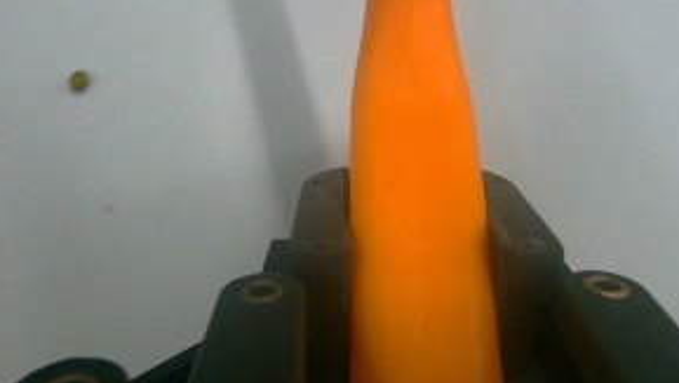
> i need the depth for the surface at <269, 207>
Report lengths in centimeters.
15.1 cm
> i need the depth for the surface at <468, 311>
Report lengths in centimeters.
7.7 cm
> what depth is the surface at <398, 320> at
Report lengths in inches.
3.0 in
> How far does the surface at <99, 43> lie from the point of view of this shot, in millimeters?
164 mm
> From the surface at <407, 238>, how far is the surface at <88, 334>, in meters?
0.097 m
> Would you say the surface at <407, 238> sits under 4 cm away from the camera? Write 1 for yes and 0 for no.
0
